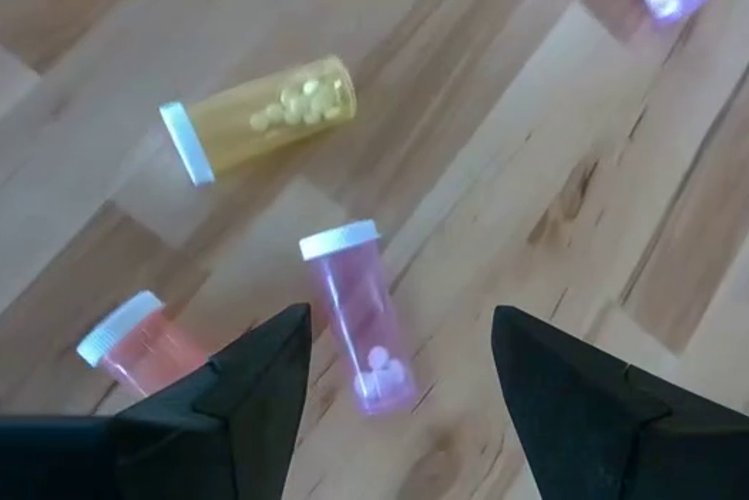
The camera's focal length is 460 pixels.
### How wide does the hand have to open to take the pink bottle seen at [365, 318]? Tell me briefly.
The width across the pink bottle seen at [365, 318] works out to 23 mm.

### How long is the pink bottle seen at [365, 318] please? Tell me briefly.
Judging from the image, the pink bottle seen at [365, 318] is about 69 mm long.

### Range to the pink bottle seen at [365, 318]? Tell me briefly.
The z-distance from the camera to the pink bottle seen at [365, 318] is 165 mm.

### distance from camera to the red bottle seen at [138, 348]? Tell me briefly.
The red bottle seen at [138, 348] is at a depth of 154 mm.

